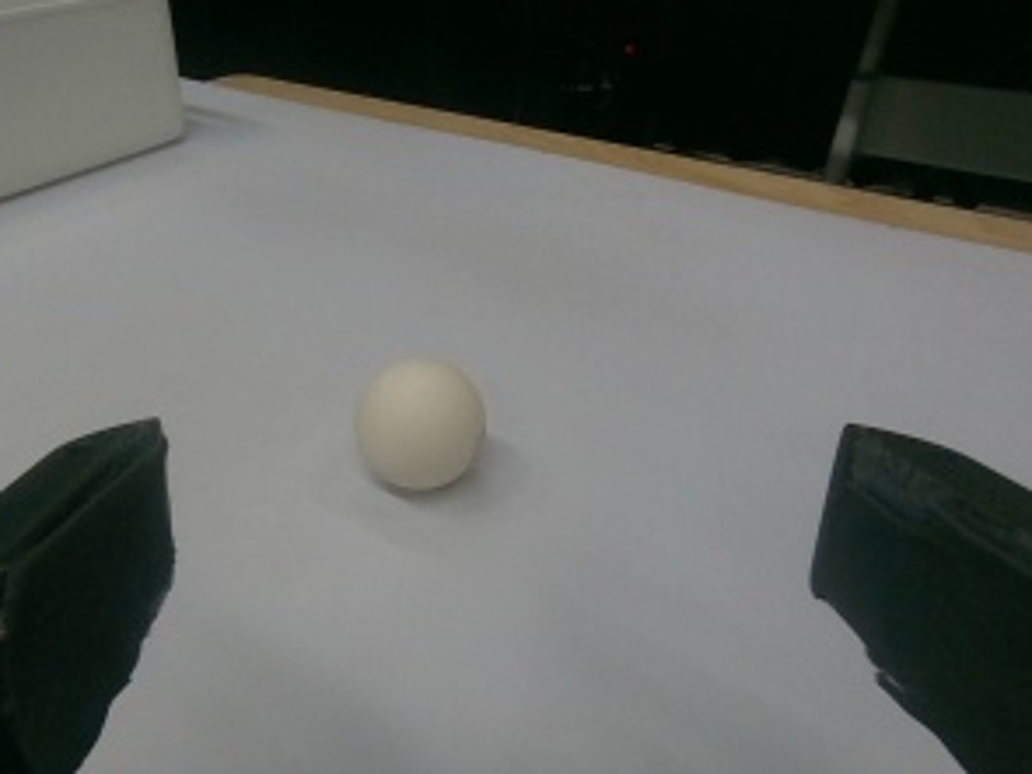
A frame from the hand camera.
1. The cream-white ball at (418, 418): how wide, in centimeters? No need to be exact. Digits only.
4
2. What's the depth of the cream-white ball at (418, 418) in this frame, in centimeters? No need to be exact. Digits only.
22
